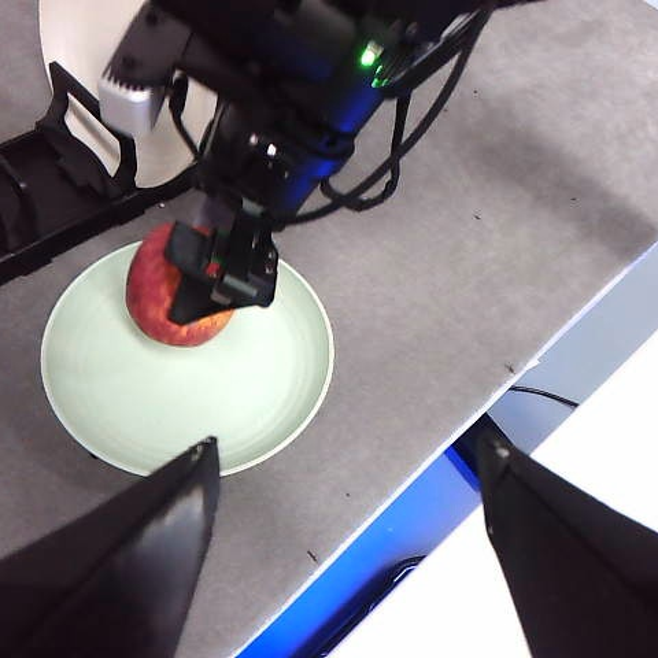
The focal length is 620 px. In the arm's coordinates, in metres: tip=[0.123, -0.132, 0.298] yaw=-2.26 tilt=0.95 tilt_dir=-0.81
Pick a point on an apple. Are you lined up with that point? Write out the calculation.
Apple: pixel (163, 295)
Spot straight below the gripper: (271, 643)
Error right in the picture ≈ -0.086 m
Error up in the picture ≈ 0.194 m
Picture right, in the arm's axes = (cos(yaw), sin(yaw)) = (cos(-2.26), sin(-2.26)) = (-0.636, -0.772)
Picture up, in the arm's axes = (-sin(yaw), cos(yaw)) = (0.772, -0.636)
Move = error right × picture right + error up × picture up = -0.086 × (-0.636, -0.772) + 0.194 × (0.772, -0.636) = (0.204, -0.057) m
Target = tip + move = (0.123, -0.132) + (0.204, -0.057) = (0.327, -0.189) m
Distance to move = √(0.204² + (-0.057)²) = 0.212 m
Lined up (within 0.02 m)? 0.212 ≥ 0.02, so no
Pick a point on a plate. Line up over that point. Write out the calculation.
Plate: pixel (259, 396)
Spot straight below the gripper: (271, 643)
Error right in the picture ≈ -0.020 m
Error up in the picture ≈ 0.157 m
Picture right, in the arm's axes = (cos(yaw), sin(yaw)) = (cos(-2.26), sin(-2.26)) = (-0.636, -0.772)
Picture up, in the arm's axes = (-sin(yaw), cos(yaw)) = (0.772, -0.636)
Move = error right × picture right + error up × picture up = -0.020 × (-0.636, -0.772) + 0.157 × (0.772, -0.636) = (0.134, -0.084) m
Target = tip + move = (0.123, -0.132) + (0.134, -0.084) = (0.257, -0.216) m
Distance to move = √(0.134² + (-0.084)²) = 0.158 m
Lined up before the move (within 0.02 m)? 0.158 ≥ 0.02, so no
